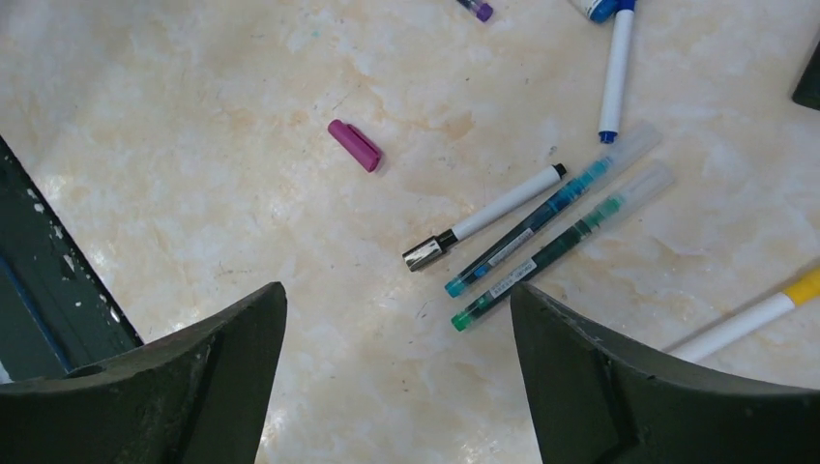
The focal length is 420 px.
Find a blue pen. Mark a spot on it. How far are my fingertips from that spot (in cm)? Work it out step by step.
Where the fingertips would meet: pixel (399, 292), depth ≈ 14.9 cm
Blue pen: pixel (622, 154), depth ≈ 22.3 cm
Forward = object depth − fingertip depth = 22.3 − 14.9 = 7.4 cm
Right of the fingertips ≈ 11.8 cm
Down from the fingertips ≈ -6.4 cm
Straight-line distance = √(forward² + right² + down²) = √(7.4² + 11.8² + (-6.4)²) = 15.3 cm
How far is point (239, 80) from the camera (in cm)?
30.4
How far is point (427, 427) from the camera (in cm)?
25.3
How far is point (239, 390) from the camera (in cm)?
10.5
